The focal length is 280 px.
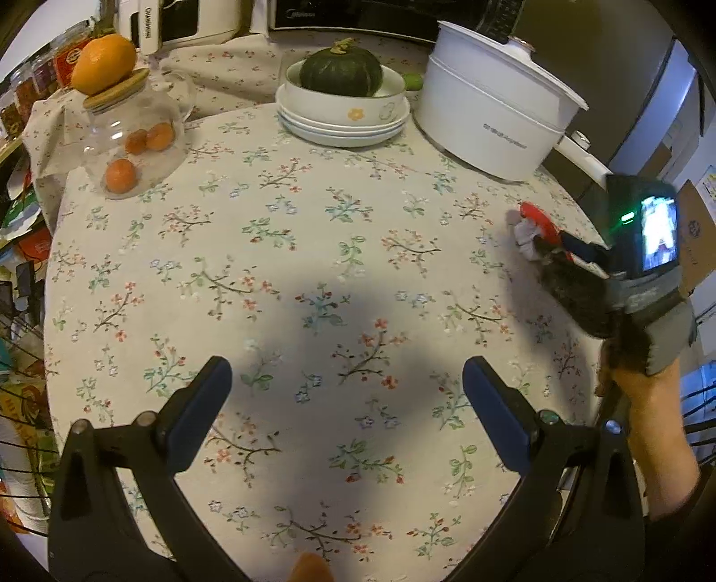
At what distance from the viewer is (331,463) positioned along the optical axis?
151 mm

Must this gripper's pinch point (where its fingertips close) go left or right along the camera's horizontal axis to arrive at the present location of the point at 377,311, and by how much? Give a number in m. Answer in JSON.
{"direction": "right", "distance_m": 0.024}

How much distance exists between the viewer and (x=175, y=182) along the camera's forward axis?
0.246m

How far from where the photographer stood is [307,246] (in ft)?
0.754

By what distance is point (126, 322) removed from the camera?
169 millimetres

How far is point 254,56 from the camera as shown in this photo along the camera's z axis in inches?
11.84

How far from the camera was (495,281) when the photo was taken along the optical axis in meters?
0.241

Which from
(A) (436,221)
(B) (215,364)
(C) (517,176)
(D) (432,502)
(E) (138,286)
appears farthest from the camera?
(C) (517,176)

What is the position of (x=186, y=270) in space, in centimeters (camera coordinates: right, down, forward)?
(-13.2, -1.0, 20.1)

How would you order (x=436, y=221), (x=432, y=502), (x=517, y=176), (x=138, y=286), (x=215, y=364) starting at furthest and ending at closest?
(x=517, y=176) → (x=436, y=221) → (x=138, y=286) → (x=432, y=502) → (x=215, y=364)

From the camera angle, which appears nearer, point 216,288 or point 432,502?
point 432,502

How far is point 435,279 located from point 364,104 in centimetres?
19.2

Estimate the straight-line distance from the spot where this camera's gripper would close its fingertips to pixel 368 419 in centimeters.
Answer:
7.2

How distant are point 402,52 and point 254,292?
48.2 cm

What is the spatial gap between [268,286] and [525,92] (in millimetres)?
333

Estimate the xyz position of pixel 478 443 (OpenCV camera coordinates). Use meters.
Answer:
(0.101, 0.123, 0.166)

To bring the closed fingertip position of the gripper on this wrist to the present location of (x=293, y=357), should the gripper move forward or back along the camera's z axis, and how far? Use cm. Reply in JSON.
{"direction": "forward", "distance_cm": 5.3}

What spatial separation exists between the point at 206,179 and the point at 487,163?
0.342 meters

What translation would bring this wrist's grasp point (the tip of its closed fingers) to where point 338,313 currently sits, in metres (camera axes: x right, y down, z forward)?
(-0.006, -0.012, 0.075)

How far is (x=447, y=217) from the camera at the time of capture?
0.272 metres

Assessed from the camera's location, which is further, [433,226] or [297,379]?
[433,226]

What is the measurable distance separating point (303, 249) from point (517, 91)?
290mm

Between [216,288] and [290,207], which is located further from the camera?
[290,207]

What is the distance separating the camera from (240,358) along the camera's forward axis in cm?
17.7

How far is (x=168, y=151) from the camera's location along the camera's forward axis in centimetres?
27.1

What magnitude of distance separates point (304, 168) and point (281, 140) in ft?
0.212

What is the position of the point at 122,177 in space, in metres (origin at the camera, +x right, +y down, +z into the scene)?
(-0.252, -0.118, 0.217)
